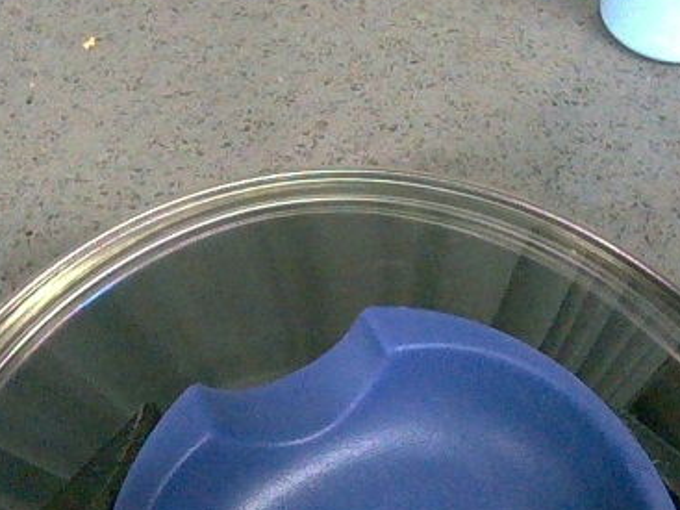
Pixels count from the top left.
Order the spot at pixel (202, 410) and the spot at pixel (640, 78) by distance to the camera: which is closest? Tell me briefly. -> The spot at pixel (202, 410), it seems.
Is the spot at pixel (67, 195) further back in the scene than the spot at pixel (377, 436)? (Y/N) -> Y
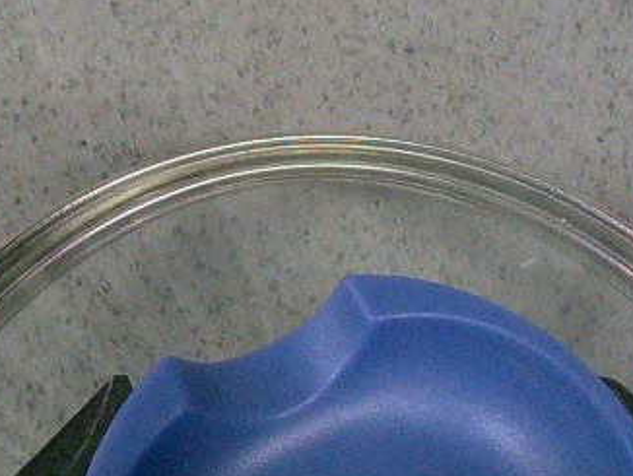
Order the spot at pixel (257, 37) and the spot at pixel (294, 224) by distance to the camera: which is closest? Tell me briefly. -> The spot at pixel (294, 224), it seems.
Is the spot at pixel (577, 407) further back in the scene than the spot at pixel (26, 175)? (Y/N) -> N
